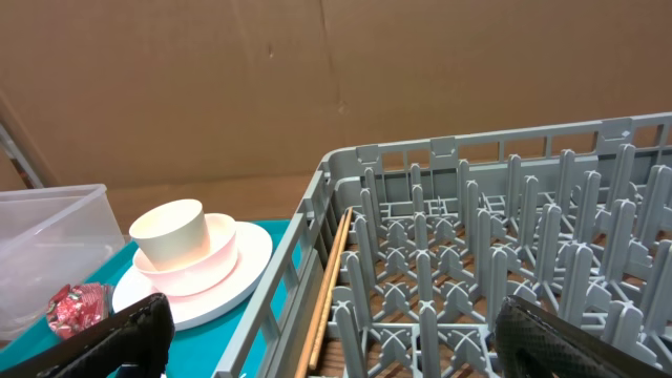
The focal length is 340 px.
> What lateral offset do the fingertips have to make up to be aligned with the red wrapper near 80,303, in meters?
Left: 0.287 meters.
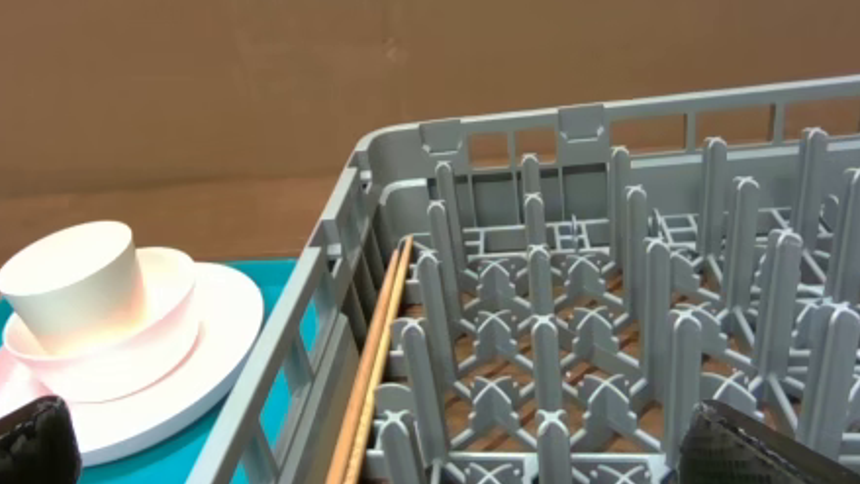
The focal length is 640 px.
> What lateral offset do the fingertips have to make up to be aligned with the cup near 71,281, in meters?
Left: 0.172 meters.
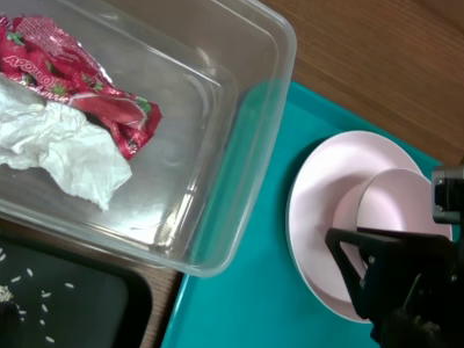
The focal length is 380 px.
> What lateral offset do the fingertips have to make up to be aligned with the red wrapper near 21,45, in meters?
Left: 0.123 meters.
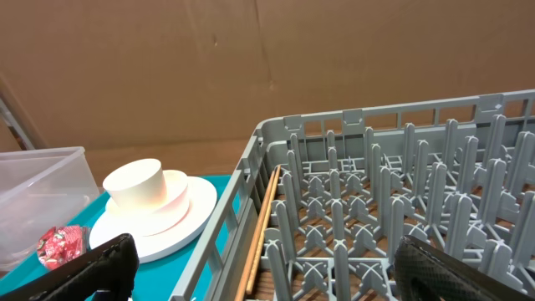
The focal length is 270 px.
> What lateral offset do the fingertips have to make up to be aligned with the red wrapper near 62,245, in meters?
Left: 0.285 meters.
